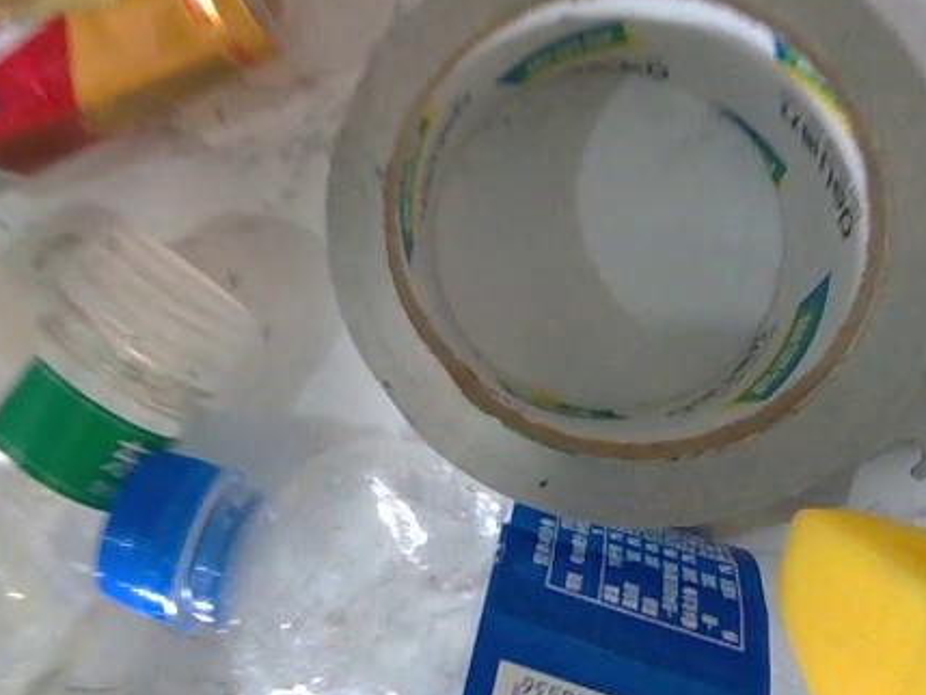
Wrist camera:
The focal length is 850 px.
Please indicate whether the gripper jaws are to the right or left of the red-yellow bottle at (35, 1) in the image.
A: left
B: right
B: right
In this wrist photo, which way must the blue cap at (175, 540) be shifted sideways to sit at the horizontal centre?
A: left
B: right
B: right
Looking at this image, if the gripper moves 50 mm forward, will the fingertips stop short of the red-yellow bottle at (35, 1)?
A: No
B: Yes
B: Yes
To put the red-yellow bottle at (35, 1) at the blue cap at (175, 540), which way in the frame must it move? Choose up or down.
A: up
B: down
B: down
